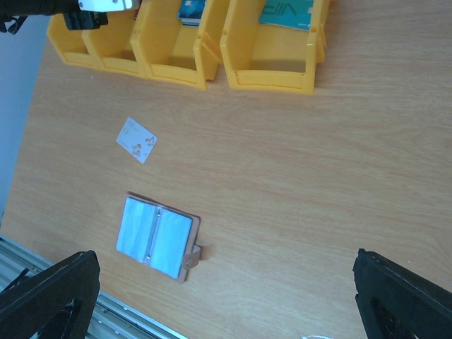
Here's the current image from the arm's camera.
width (the pale whitish card) = 2.1 inches
the pale whitish card range from camera = 19.7 inches
